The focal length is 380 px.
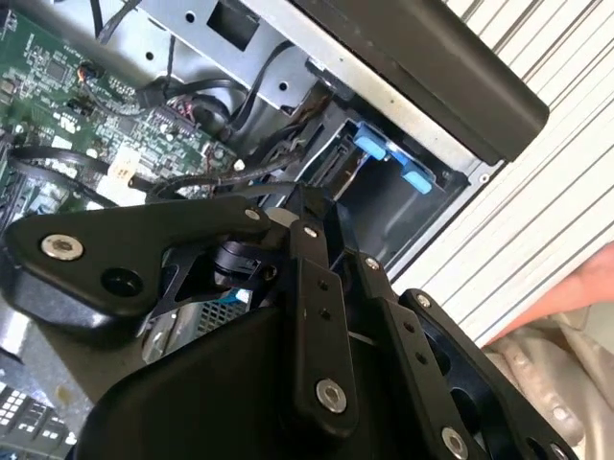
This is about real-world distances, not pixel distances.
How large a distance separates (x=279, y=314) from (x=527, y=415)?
62 mm

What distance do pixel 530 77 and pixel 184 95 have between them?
292 millimetres

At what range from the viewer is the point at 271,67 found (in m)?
0.217

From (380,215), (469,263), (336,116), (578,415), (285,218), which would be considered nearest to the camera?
(285,218)

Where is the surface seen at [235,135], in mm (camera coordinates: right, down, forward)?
(-59, -79, 322)

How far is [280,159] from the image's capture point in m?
0.229

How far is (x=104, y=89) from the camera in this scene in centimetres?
28.8

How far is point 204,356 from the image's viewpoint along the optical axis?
67 mm

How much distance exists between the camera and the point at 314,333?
75 millimetres

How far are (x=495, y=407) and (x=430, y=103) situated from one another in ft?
0.406

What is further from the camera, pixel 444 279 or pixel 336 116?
pixel 444 279

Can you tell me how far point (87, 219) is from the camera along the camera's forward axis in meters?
0.076

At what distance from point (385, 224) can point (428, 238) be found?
0.152 feet

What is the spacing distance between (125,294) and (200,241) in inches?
1.03

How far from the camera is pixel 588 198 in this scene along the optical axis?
38.8 centimetres

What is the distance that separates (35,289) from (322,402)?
0.050 m

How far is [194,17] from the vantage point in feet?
0.672

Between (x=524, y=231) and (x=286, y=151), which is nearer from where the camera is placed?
(x=286, y=151)

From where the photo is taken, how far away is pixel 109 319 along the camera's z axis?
0.062m

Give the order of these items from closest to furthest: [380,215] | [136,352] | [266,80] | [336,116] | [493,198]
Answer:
[136,352] < [336,116] < [266,80] < [380,215] < [493,198]

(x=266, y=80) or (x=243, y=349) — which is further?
(x=266, y=80)

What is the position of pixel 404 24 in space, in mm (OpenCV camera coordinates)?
(39, -81, 149)

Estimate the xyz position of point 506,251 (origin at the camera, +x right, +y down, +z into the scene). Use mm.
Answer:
(219, 25, 412)
